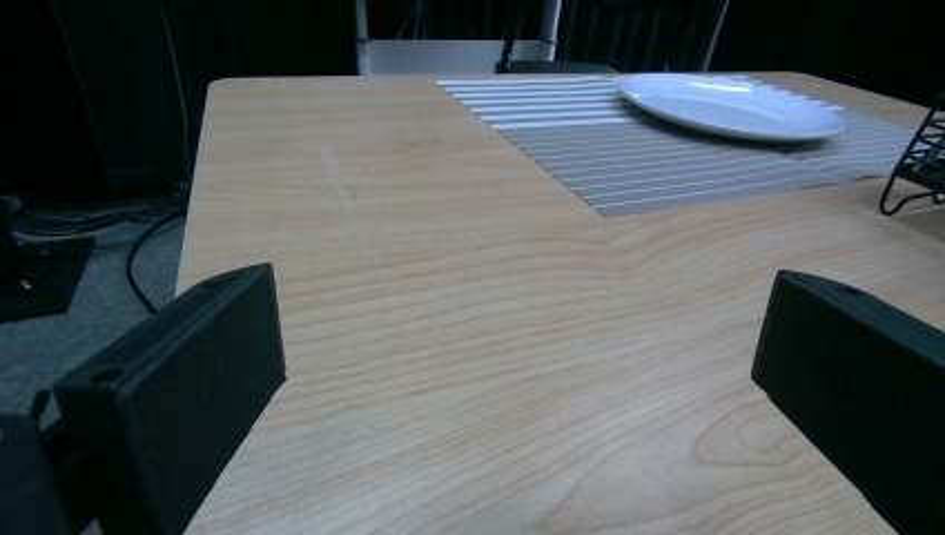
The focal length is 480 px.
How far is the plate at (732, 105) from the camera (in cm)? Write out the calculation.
Actual span ≈ 19.6 cm
Edges: (627, 99), (836, 115)
Span in the image = √((836 − 627)² + (115 − 99)²) = 210 px
Depth = focal length × actual span / span in the image = 480 × 19.6 / 210 = 44.8 cm
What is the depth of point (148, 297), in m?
1.037
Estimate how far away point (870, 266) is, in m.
0.257
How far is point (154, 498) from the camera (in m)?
0.058
